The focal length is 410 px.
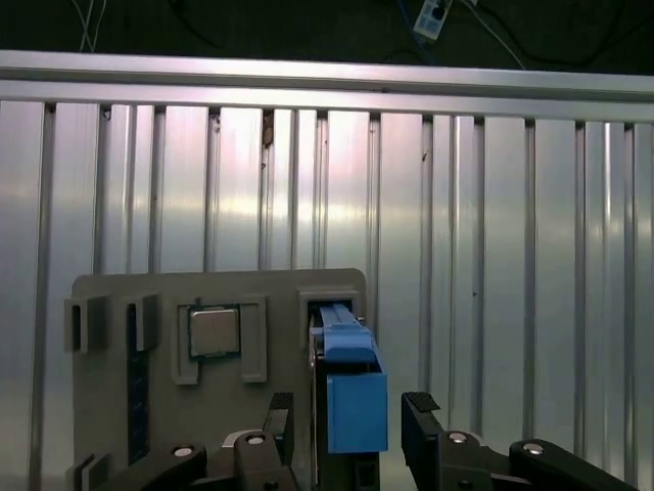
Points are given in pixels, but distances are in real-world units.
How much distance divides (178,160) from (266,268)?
10.3 cm

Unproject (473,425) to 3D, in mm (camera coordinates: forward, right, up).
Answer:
(301, 111, -130)

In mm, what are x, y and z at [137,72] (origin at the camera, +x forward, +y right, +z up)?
(297, -138, 132)

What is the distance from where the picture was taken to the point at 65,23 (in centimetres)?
112.4

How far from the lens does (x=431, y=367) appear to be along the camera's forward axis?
0.985 feet

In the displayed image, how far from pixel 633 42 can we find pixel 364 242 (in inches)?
56.18

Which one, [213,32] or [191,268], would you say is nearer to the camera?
[191,268]

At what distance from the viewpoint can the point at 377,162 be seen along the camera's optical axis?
12.02 inches

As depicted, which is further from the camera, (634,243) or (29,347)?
(634,243)

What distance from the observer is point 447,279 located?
0.304 meters

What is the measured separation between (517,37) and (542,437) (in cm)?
124.1

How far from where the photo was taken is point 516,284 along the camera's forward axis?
1.001 feet

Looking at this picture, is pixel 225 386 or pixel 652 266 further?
pixel 652 266

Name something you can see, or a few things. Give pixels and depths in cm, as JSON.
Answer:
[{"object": "disk", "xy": [353, 353], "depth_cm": 13.6}]

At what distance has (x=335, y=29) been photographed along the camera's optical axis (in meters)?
1.151

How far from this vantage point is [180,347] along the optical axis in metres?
0.276

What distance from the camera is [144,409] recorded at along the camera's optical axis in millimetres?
277

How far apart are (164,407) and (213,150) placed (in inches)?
7.39
